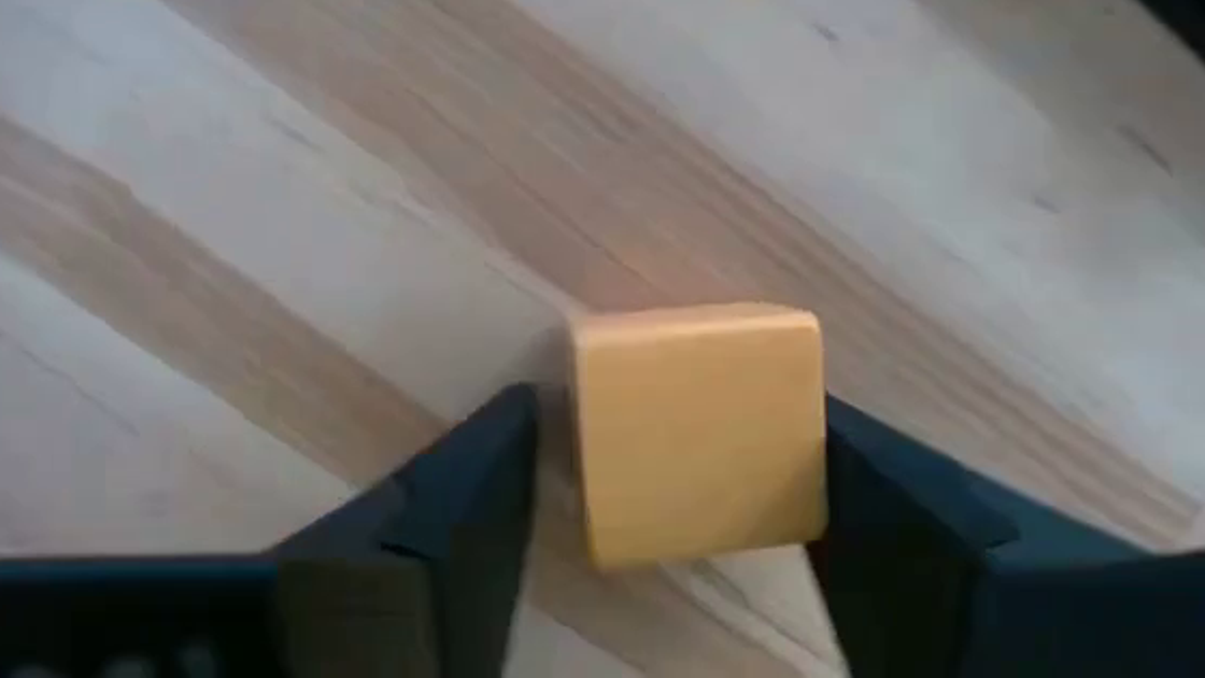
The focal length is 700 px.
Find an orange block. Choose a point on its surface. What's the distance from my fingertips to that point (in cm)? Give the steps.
Where the fingertips would meet: pixel (670, 412), depth ~ 10.9 cm
Orange block: pixel (700, 397), depth ~ 8.4 cm
Forward = object depth - fingertip depth = 8.4 - 10.9 = -2.5 cm
Right of the fingertips ~ 0.1 cm
Down from the fingertips ~ -0.6 cm
Distance = sqrt(forward**2 + right**2 + down**2) = sqrt((-2.5)**2 + 0.1**2 + (-0.6)**2) = 2.6 cm
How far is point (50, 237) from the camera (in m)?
0.10
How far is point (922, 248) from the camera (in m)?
0.12
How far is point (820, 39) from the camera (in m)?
0.12
